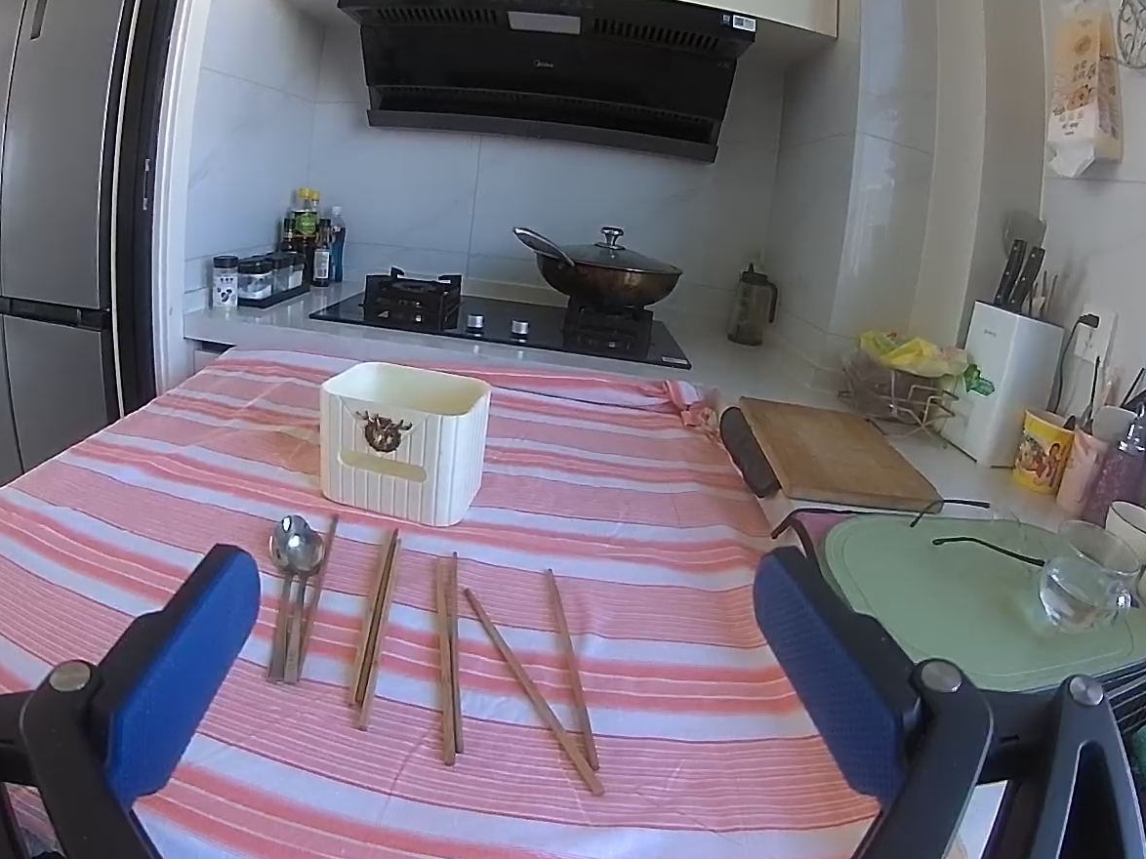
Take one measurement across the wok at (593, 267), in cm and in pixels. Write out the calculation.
True size ~ 28.9 cm
Opposite edges: (539, 267), (675, 267)
Apparent size = 675 - 539 = 136 px
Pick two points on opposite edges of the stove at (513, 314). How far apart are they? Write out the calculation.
True size ~ 70.1 cm
Opposite edges: (361, 294), (672, 336)
Apparent size = sqrt((672 - 361)**2 + (336 - 294)**2) = 314 px
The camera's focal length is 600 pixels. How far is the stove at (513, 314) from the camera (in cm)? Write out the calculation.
Depth = focal length * true size / apparent size = 600 * 70.1 / 314 = 133.9 cm
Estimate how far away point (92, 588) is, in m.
0.40
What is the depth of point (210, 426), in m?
0.75
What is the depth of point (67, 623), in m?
0.35
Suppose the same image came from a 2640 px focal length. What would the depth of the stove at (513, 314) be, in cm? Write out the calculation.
Depth = focal length * true size / apparent size = 2640 * 70.1 / 314 = 589.4 cm
